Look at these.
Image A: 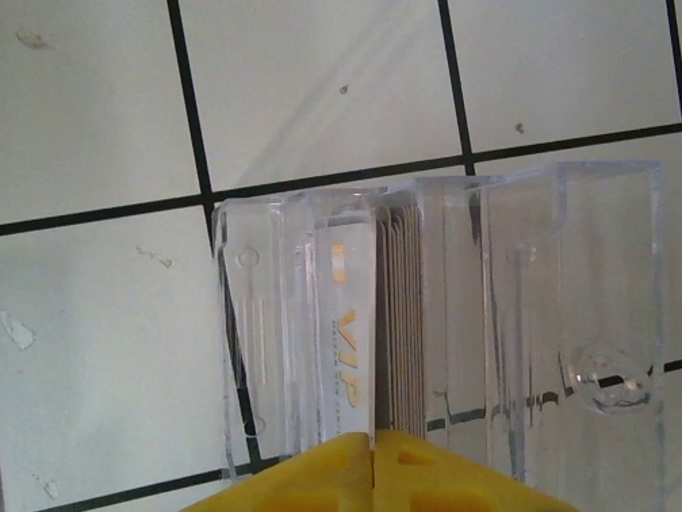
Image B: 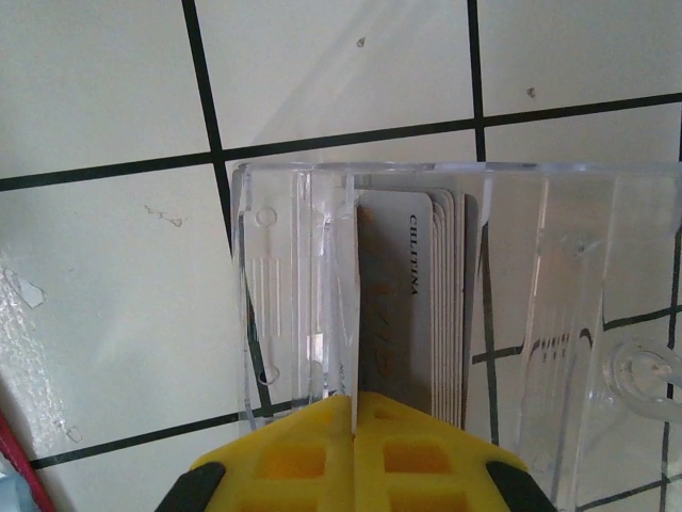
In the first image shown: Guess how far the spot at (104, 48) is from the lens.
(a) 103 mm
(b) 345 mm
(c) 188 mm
(c) 188 mm
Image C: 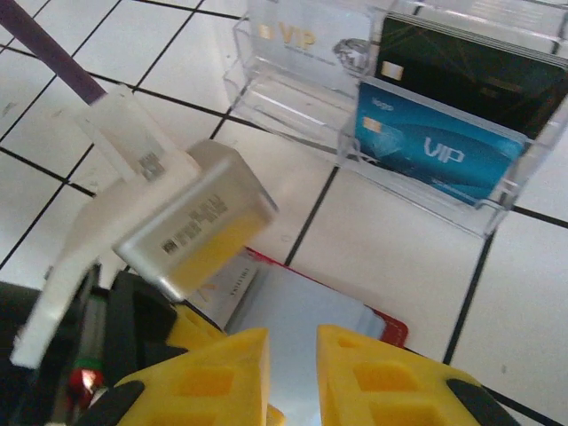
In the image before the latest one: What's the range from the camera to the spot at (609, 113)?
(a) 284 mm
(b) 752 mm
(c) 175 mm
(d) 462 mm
(c) 175 mm
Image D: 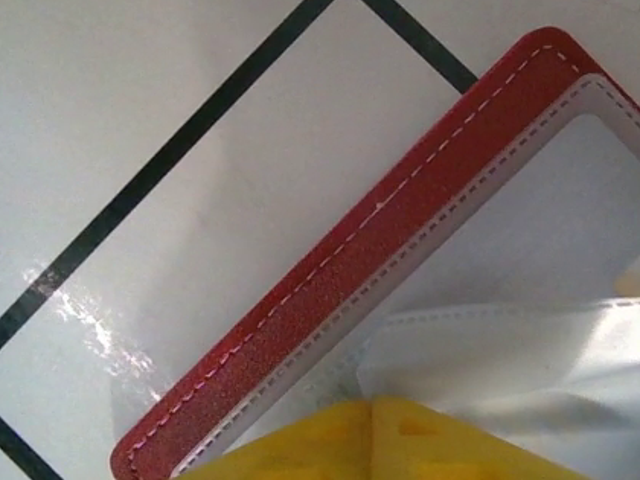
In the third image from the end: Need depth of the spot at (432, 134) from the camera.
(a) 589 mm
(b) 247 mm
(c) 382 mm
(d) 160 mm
(d) 160 mm
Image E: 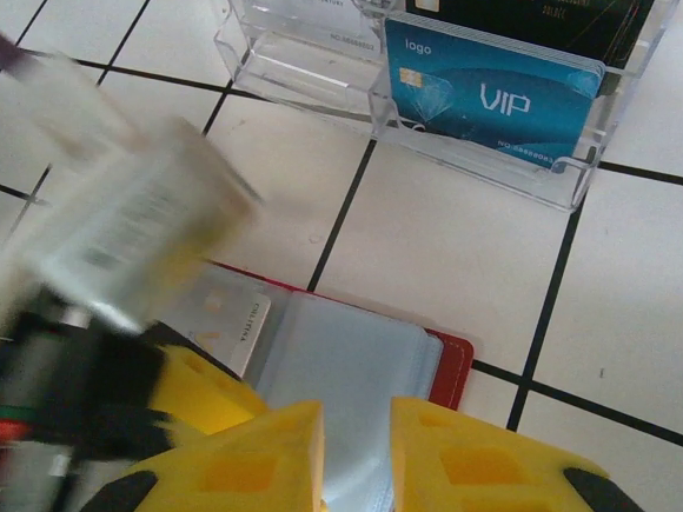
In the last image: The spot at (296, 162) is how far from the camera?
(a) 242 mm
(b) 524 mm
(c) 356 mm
(a) 242 mm
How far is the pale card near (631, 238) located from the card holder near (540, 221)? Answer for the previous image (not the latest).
15 mm
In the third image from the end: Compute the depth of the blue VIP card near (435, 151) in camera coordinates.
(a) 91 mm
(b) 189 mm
(b) 189 mm
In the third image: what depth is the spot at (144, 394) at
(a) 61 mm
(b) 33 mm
(a) 61 mm
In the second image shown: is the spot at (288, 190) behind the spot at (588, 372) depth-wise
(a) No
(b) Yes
(a) No
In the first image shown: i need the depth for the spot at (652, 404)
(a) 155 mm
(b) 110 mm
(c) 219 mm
(c) 219 mm
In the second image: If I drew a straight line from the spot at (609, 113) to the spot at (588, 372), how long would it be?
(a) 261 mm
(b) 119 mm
(b) 119 mm
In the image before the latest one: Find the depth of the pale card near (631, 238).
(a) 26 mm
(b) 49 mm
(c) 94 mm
(c) 94 mm
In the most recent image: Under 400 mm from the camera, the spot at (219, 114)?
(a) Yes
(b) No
(a) Yes
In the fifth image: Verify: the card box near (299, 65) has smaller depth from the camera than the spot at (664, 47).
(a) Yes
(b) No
(b) No
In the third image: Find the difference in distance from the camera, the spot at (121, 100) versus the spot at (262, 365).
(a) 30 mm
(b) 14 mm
(a) 30 mm
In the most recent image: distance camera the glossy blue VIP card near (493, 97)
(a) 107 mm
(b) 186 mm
(b) 186 mm
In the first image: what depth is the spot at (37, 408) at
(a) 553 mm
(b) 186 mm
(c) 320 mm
(b) 186 mm
